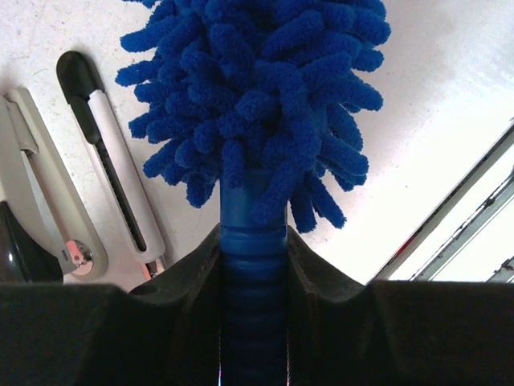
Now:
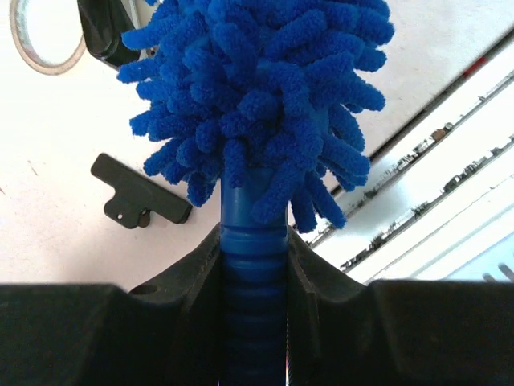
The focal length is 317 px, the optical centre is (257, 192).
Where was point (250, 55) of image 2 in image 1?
moved
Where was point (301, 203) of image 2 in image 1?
moved
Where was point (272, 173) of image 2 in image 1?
moved
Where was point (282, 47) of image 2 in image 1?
moved
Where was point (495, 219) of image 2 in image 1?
out of view
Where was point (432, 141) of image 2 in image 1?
hidden
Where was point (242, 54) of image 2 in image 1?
moved
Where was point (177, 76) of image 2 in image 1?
moved
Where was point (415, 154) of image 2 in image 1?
hidden
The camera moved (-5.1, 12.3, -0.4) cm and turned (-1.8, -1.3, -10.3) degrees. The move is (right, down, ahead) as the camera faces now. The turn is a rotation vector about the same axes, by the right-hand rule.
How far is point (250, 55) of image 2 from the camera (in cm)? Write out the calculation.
In image 1: it moved, so can't triangulate
Depth ~ 9.5 cm
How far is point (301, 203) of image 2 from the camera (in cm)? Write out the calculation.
In image 1: it moved, so can't triangulate
Depth ~ 11.0 cm
